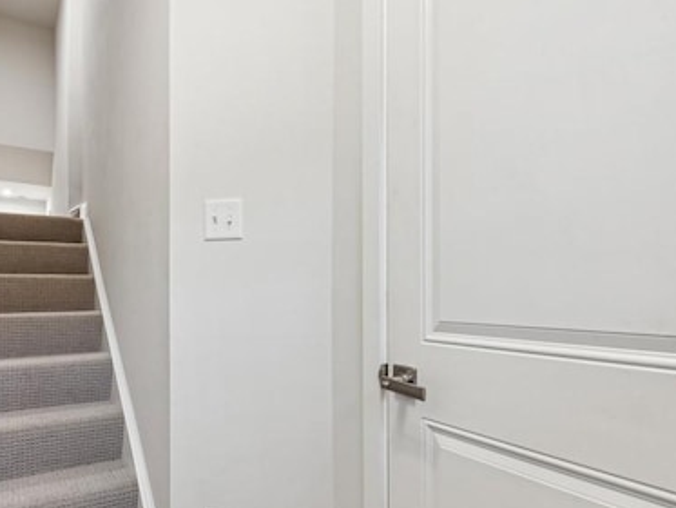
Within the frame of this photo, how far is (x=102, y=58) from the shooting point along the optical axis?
247 cm

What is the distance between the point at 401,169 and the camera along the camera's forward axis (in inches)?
42.5

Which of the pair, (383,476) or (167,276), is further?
(167,276)

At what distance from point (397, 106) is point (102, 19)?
7.06ft

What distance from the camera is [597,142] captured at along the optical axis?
773 millimetres

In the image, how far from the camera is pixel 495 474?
85cm

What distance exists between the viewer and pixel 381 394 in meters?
1.09

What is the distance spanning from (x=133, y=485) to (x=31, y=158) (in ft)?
16.2

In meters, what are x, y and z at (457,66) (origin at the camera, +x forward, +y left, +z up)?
(0.98, -0.23, 0.36)

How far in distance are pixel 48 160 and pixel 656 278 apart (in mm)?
6029

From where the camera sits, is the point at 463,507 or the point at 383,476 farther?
the point at 383,476

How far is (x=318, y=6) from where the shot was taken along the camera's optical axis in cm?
132

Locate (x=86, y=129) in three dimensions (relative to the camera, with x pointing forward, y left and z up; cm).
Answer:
(299, 164, 79)

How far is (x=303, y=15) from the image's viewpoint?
4.34 ft

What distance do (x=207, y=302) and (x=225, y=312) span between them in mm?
63

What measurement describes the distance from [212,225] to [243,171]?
0.17 metres

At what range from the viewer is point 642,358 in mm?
694

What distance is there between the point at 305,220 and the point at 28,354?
1582mm

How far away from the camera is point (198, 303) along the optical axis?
131 cm

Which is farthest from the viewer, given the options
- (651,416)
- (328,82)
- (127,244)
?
(127,244)

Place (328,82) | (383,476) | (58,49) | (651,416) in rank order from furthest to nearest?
(58,49)
(328,82)
(383,476)
(651,416)

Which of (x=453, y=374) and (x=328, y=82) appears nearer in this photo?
(x=453, y=374)

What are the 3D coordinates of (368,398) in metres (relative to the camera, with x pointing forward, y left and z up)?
(1.12, -0.07, -0.35)
